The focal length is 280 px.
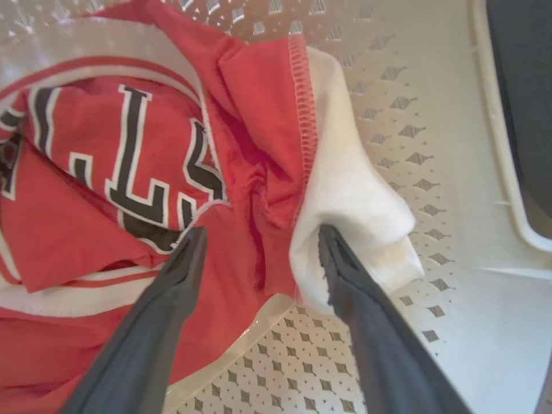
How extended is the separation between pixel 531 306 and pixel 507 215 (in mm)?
41

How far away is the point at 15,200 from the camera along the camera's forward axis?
13.7 cm

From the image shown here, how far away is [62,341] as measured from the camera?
0.154 m

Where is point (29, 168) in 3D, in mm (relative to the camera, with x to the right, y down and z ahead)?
(-125, -20, 138)

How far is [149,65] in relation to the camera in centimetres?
13.4

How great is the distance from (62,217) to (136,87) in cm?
7.9

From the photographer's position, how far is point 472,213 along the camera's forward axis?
12.0 cm

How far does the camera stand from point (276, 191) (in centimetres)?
12.2

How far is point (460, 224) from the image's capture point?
0.411 ft

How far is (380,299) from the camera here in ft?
0.236

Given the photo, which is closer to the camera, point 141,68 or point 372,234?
point 372,234

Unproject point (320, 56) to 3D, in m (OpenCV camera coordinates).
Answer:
(0.019, -0.065, 0.119)

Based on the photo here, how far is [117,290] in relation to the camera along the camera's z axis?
16.6 centimetres

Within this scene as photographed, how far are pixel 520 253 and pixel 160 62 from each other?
18.1cm

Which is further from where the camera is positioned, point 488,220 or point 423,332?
point 423,332

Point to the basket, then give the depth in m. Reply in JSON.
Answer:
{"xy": [424, 143], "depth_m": 0.123}

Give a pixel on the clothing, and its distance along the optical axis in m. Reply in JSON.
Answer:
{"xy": [251, 115], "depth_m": 0.117}

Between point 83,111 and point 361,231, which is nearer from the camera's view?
point 361,231

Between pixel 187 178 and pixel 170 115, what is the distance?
3.2 cm
